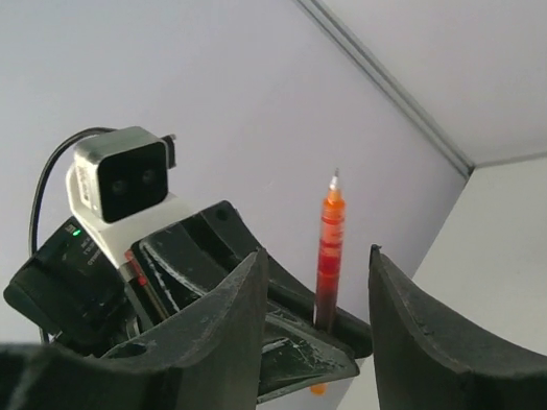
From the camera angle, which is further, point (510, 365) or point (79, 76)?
point (79, 76)

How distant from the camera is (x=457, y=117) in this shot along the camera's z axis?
0.893 m

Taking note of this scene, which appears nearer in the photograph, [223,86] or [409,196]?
[223,86]

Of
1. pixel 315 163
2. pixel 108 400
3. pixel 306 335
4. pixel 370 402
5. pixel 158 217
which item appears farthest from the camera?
pixel 315 163

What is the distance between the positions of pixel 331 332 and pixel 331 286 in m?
0.026

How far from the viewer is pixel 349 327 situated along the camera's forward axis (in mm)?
200

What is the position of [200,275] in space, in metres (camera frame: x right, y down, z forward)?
(-0.035, 0.035, 0.227)

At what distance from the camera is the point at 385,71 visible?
0.921 meters

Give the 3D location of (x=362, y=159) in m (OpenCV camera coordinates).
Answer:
(0.186, -0.095, 0.918)

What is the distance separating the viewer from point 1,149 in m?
0.705

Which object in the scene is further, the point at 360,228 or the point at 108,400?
the point at 360,228

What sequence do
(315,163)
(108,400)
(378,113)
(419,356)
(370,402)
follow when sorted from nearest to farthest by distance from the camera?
(108,400) < (419,356) < (370,402) < (315,163) < (378,113)

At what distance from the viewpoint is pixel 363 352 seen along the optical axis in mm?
195

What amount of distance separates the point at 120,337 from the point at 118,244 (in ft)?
0.283

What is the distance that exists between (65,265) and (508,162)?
0.855 metres

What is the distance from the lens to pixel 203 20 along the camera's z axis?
2.681 feet

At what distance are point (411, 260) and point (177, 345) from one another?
0.932 m

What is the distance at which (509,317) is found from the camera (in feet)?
2.028

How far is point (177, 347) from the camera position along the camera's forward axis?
0.245 feet

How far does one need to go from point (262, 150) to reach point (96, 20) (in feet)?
1.117

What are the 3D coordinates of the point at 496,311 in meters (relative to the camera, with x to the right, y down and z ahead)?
(0.337, 0.161, 0.645)

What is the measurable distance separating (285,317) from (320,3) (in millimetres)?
816

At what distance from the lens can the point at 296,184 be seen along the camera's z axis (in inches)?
34.00
